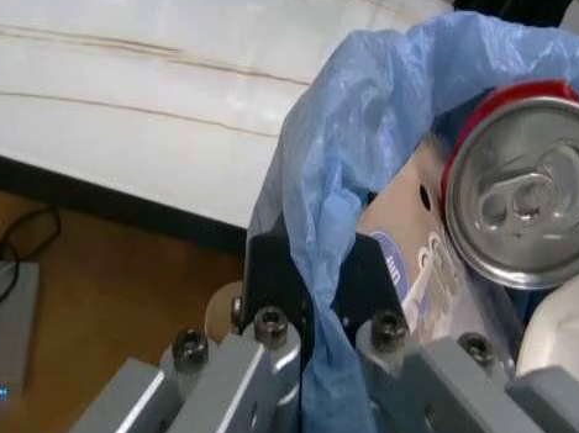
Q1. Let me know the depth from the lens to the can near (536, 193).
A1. about 13.5 centimetres

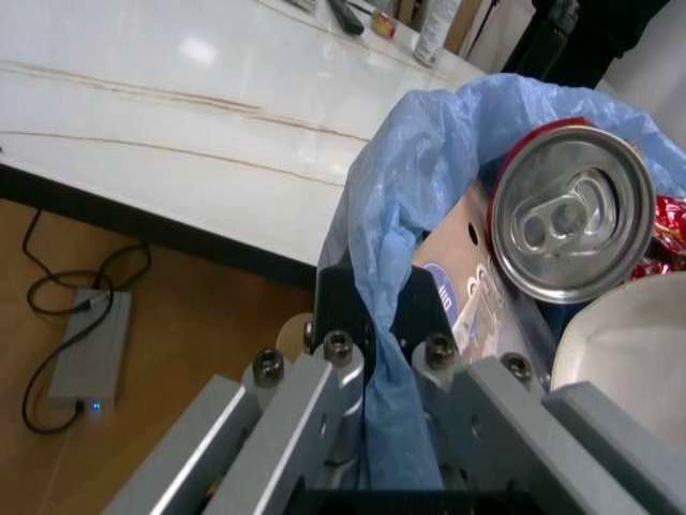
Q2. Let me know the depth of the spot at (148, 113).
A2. about 35.0 centimetres

